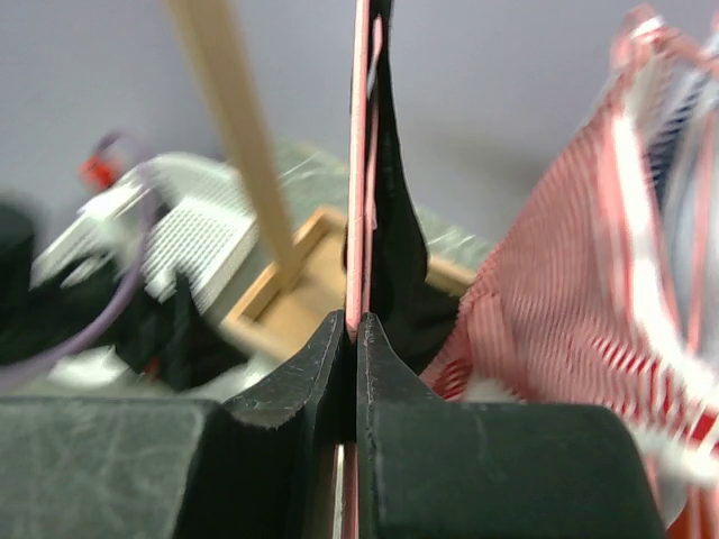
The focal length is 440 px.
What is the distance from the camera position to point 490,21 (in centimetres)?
46.8

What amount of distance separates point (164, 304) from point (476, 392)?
358 millimetres

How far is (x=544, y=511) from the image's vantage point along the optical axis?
29 millimetres

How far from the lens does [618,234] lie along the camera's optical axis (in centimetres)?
26.4

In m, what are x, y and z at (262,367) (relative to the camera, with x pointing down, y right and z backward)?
(0.139, -0.146, -0.609)

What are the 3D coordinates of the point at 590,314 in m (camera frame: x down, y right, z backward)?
(0.031, 0.147, -0.289)

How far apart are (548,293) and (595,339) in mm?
90

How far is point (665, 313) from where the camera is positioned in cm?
23.0

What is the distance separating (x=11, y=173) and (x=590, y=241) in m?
0.682

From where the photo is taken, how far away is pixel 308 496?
0.062m

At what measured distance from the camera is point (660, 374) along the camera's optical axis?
8.49 inches

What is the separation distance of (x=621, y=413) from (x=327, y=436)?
22.8 centimetres

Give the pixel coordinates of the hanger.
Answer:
(360,168)

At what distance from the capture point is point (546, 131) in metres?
0.522

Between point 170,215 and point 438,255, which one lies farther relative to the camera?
point 170,215

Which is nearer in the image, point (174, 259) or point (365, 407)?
point (365, 407)

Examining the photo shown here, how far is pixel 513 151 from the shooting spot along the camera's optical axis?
568 millimetres

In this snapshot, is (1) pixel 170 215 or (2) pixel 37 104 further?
(1) pixel 170 215
